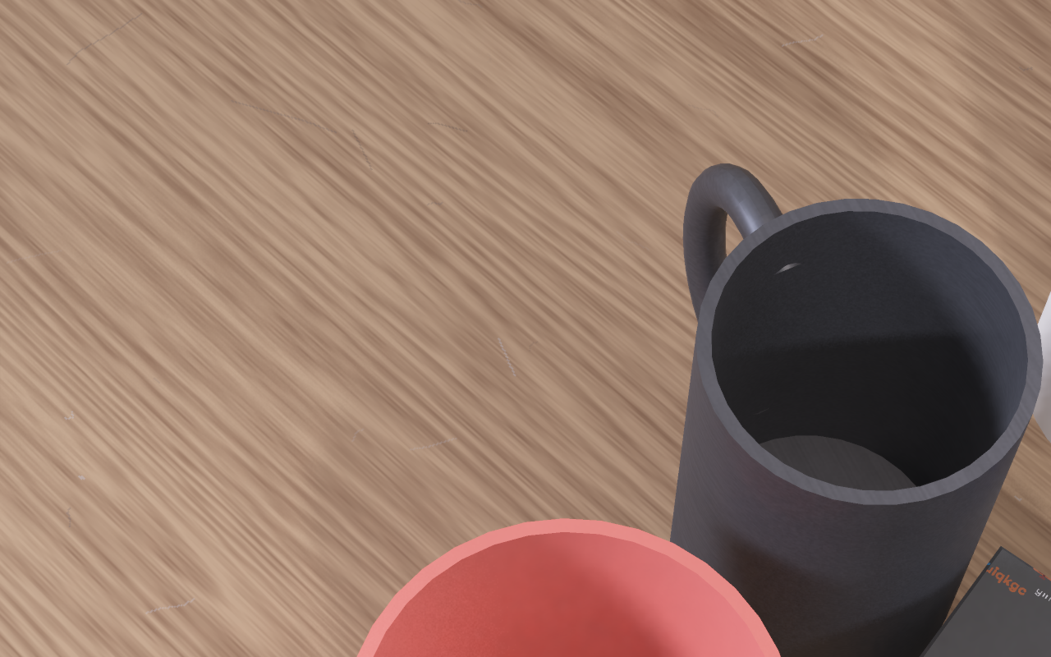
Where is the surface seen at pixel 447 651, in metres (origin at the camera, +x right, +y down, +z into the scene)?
(-0.016, 0.068, 0.498)

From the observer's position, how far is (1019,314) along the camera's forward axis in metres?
0.472

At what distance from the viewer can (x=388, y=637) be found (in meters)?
0.472

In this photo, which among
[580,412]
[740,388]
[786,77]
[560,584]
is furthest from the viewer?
[786,77]

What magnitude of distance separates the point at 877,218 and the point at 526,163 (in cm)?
15.4

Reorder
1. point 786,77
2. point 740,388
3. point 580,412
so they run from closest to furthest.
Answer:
point 740,388, point 580,412, point 786,77

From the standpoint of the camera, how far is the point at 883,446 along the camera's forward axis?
0.571 m

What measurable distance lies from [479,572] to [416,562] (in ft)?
0.282

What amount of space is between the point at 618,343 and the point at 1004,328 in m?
0.135

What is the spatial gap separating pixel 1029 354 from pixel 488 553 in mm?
116

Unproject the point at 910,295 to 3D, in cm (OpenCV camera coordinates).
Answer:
(8.3, -0.7, 50.8)

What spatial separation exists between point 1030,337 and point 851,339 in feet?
0.226

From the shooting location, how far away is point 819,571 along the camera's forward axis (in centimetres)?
48.5

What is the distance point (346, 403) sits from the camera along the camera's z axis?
23.13 inches

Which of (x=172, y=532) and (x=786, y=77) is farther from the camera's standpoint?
(x=786, y=77)

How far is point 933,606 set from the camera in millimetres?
521

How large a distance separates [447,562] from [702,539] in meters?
0.066

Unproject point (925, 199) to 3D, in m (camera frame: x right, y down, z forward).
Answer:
(0.105, -0.034, 0.615)

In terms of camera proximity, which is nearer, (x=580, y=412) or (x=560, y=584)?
(x=560, y=584)

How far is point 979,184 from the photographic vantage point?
617 millimetres

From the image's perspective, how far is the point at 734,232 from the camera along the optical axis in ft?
2.002

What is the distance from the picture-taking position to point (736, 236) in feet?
2.001
